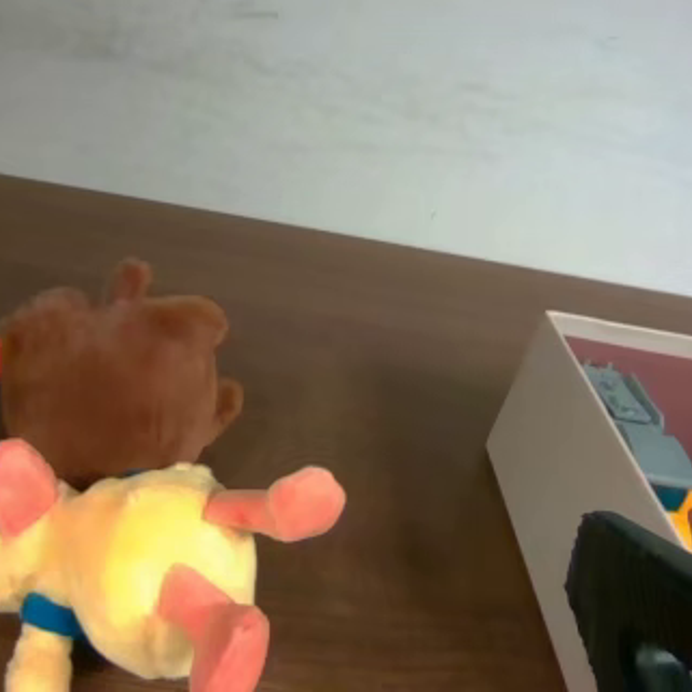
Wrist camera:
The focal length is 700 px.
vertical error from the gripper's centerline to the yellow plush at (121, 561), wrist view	0.097 m down.
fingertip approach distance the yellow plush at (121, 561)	0.091 m.
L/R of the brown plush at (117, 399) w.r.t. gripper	Left.
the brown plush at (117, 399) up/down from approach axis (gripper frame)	0.090 m down.
